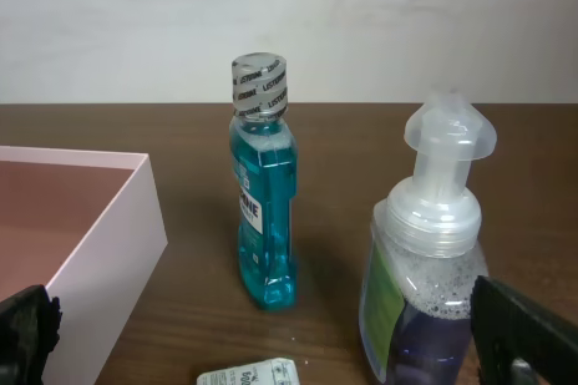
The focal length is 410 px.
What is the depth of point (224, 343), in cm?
27.3
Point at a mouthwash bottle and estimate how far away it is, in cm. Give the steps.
Position in the image: (264, 206)
Endpoints: (237, 183), (296, 178)
Size in the image = √((296 - 237)² + (183 - 178)²) = 59 px
Actual size ≈ 3.7 cm
Depth = focal length · actual size / size in the image = 410 · 3.7 / 59 = 25.7 cm
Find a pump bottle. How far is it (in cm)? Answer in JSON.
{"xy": [430, 273], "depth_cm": 17.8}
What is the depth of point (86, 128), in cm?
58.8
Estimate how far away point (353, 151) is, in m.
0.487
